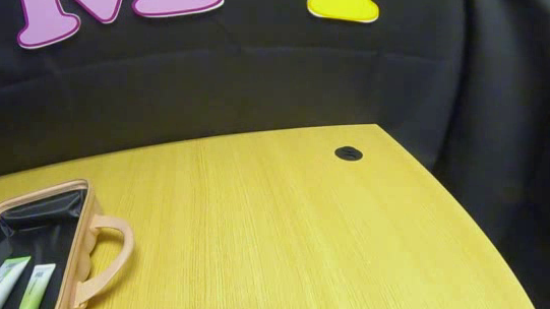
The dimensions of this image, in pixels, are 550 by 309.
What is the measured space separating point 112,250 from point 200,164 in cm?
28.0

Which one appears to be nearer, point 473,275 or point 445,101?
point 473,275

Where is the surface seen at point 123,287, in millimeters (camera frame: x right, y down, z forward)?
(-191, 188, 351)

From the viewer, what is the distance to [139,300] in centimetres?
33.2

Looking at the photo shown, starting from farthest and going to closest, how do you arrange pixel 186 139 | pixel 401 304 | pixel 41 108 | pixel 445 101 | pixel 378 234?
pixel 445 101
pixel 186 139
pixel 41 108
pixel 378 234
pixel 401 304

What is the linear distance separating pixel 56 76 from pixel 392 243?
653 mm

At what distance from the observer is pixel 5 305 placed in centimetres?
28.3

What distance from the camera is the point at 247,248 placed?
0.428 meters

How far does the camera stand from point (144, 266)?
1.269 ft

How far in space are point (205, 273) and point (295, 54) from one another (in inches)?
19.46

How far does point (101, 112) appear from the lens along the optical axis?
1.944 ft

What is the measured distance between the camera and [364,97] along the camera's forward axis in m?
0.739

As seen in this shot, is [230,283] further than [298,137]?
No

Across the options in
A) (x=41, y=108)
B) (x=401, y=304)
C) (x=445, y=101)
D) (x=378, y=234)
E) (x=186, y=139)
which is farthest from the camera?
(x=445, y=101)

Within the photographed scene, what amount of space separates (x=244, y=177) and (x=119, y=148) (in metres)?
0.296

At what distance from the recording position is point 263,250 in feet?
1.393

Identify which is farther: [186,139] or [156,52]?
[186,139]

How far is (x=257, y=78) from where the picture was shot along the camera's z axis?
649mm

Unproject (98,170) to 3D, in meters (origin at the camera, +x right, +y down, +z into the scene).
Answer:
(-0.377, 0.024, 0.635)

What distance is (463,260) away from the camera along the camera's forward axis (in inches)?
15.88

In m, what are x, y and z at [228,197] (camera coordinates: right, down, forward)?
(-0.078, 0.081, 0.538)

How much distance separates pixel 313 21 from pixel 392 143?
341mm

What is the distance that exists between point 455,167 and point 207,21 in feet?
2.419
